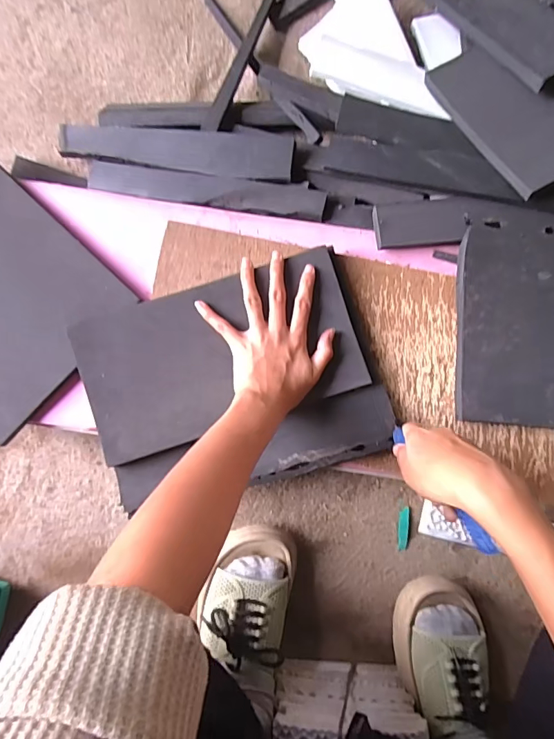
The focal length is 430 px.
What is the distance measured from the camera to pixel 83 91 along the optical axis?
552mm

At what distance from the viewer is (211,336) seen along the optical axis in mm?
443

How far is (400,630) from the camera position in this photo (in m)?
0.494

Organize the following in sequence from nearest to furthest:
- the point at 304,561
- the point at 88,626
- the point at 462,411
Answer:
the point at 88,626, the point at 462,411, the point at 304,561

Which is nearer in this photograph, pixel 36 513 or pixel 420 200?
pixel 420 200

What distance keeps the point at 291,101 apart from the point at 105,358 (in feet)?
1.207

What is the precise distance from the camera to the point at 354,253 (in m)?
0.492

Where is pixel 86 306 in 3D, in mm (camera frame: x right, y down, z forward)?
(-205, -67, 463)

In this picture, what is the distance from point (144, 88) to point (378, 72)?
0.961ft

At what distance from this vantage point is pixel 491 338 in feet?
1.491

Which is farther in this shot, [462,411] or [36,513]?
[36,513]

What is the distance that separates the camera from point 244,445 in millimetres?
331

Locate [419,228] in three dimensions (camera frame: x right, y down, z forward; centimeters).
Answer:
(16.2, -15.9, 48.8)

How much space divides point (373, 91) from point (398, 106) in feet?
0.114

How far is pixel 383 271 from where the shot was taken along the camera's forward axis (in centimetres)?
47.9

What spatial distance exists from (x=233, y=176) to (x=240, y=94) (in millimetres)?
134

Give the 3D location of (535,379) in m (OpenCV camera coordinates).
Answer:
(0.270, 0.010, 0.450)

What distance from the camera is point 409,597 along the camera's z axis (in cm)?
49.4

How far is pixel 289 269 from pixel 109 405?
9.26 inches

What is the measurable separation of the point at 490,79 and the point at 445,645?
0.616 m

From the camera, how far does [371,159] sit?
18.82 inches

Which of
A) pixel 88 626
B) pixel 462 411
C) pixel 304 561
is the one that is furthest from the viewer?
pixel 304 561

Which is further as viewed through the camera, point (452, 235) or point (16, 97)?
point (16, 97)
